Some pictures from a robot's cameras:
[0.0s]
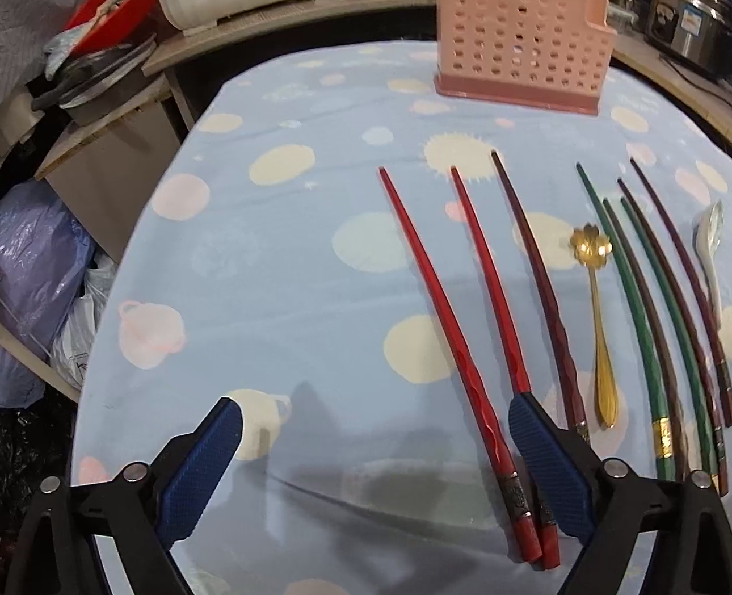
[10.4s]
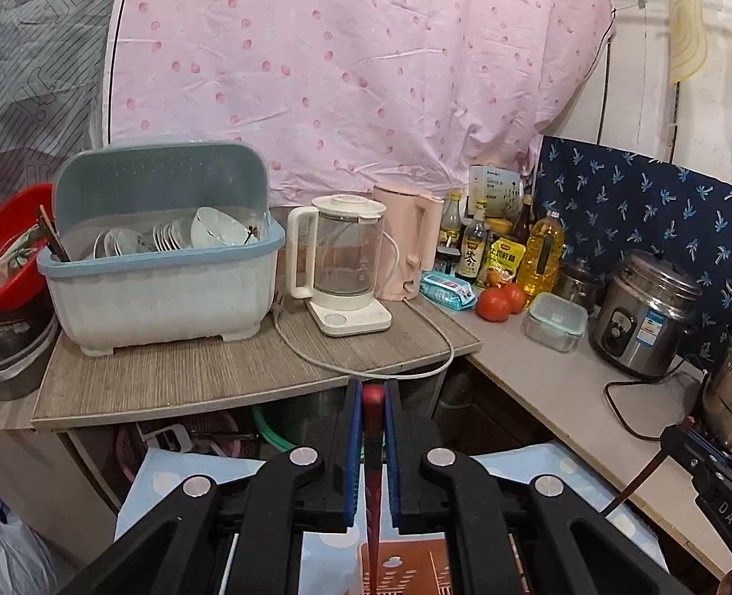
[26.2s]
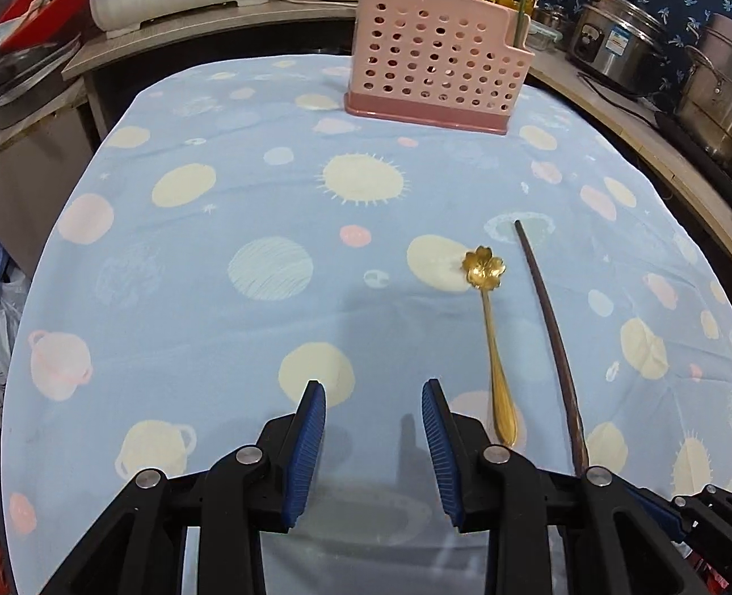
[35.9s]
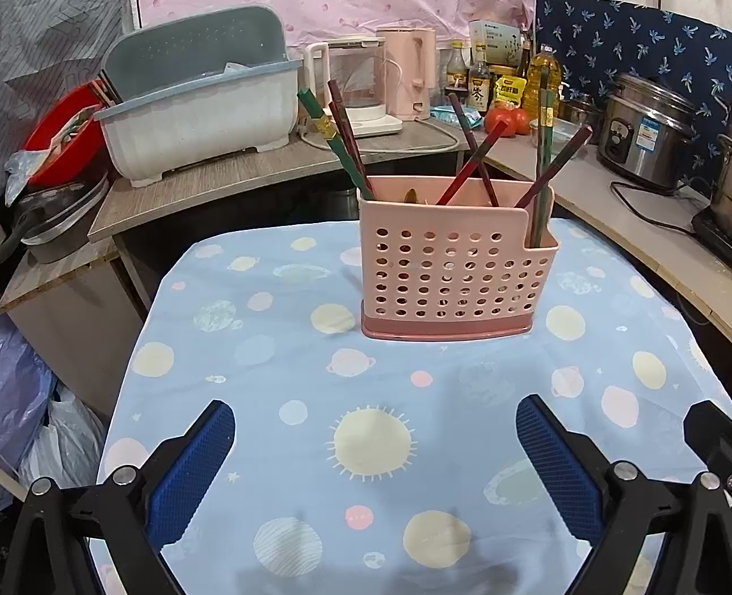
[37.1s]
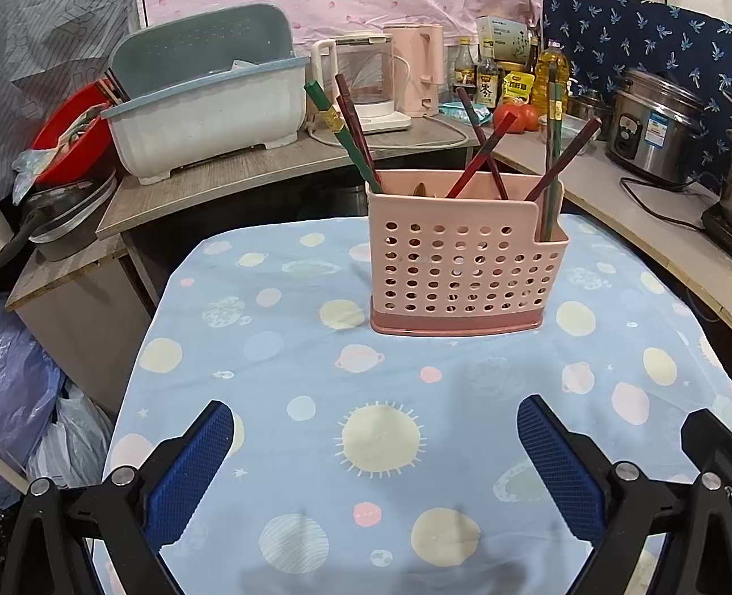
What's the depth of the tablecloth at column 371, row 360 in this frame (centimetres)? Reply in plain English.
Roughly 32.3 cm from the viewpoint.
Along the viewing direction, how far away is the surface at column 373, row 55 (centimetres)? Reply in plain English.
Around 79.3 cm.
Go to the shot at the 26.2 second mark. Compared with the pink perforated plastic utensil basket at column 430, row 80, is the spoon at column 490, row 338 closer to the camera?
Yes.
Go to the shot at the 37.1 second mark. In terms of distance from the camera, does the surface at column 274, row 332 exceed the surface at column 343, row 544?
Yes.
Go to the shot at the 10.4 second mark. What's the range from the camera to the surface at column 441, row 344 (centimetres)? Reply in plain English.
Estimated at 65.2 cm.
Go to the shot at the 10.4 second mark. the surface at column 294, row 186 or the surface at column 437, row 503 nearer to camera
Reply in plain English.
The surface at column 437, row 503 is nearer the lens.
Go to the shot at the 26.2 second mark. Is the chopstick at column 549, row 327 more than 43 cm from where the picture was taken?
No.
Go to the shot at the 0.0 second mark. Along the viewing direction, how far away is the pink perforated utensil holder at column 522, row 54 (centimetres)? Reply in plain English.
It's about 24.9 cm away.
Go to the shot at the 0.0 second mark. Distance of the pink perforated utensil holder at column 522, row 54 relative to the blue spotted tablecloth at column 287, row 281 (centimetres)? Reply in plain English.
Best guess: 30.0 cm.
